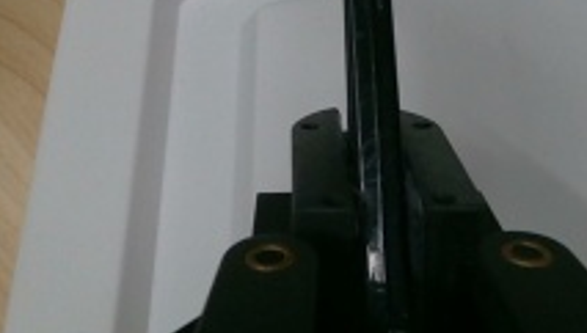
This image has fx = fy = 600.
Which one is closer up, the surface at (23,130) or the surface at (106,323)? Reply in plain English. Looking at the surface at (23,130) and the surface at (106,323), the camera sits closer to the surface at (106,323).
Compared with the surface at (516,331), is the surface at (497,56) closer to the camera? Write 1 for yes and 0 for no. 0
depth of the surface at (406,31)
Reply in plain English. From the lens, the surface at (406,31) is about 16.4 cm away.
